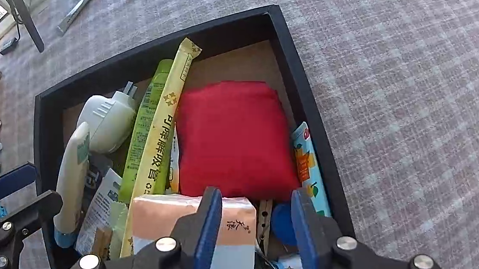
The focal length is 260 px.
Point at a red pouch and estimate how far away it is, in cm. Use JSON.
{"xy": [232, 127], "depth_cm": 22.7}
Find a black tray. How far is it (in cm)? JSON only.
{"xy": [244, 29], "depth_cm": 26.6}
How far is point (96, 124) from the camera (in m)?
0.23
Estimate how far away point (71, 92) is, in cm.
26.8
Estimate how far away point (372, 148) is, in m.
0.25
